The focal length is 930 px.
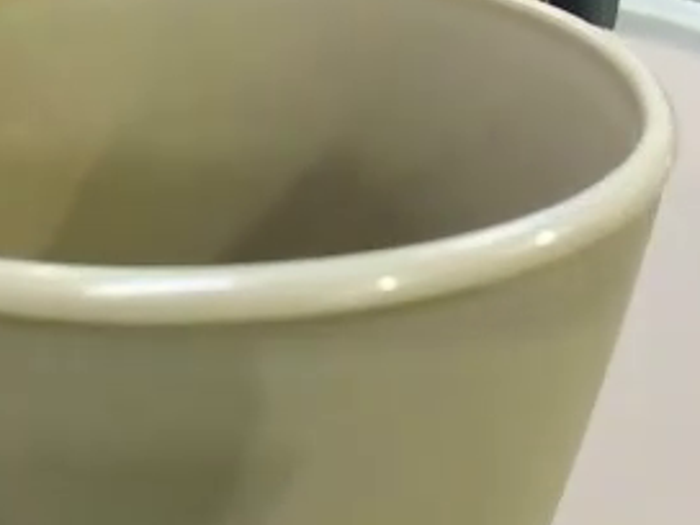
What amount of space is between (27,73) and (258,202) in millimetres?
35

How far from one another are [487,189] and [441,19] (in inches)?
0.79

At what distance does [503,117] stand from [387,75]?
17mm

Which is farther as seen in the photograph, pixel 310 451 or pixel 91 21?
pixel 91 21

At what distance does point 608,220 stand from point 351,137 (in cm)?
5.9

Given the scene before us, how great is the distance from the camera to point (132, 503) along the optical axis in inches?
2.28

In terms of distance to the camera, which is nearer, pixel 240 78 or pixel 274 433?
pixel 274 433

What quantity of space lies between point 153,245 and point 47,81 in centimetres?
2.8

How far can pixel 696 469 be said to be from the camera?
10.77 inches

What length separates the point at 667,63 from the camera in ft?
1.94

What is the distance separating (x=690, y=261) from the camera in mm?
378

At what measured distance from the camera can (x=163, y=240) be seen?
0.12 metres

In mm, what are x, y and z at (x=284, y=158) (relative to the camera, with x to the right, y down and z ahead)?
(-8, -14, 121)

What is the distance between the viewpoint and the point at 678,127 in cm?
50.1

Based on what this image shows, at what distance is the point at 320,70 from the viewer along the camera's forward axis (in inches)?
4.51

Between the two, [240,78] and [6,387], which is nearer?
[6,387]

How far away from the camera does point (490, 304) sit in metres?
0.06

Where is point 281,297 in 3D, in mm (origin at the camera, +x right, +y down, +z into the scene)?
(-4, 2, 53)

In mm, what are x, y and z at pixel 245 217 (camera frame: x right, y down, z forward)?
(-14, -6, 125)

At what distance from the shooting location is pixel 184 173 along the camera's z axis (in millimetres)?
121
